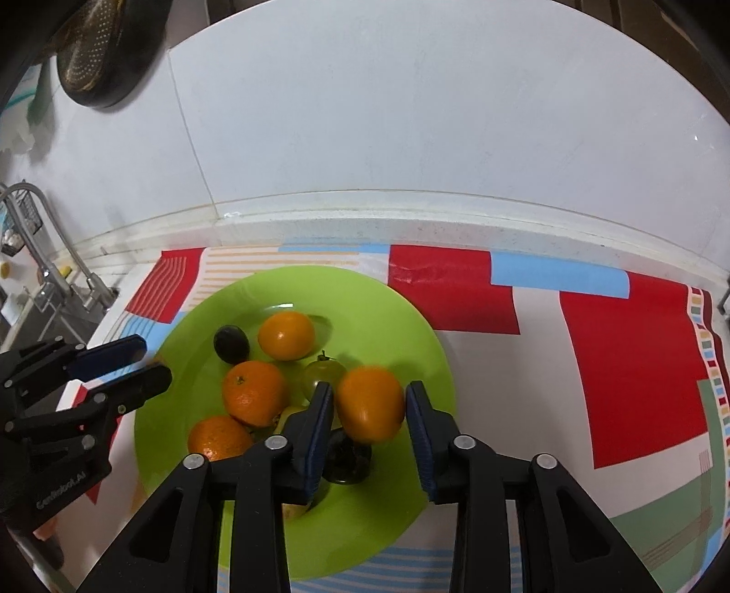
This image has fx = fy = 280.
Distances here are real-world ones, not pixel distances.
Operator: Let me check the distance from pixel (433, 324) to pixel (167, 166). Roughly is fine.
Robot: 31 centimeters.
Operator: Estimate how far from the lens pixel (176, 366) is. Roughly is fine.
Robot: 18 centimeters.
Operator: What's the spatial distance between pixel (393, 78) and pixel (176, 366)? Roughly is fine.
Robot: 26 centimeters.
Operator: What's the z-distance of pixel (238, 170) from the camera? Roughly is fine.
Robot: 22 centimeters.
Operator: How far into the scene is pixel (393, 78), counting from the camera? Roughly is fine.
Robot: 14 centimeters.
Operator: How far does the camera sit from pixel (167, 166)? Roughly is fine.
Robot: 21 centimeters.
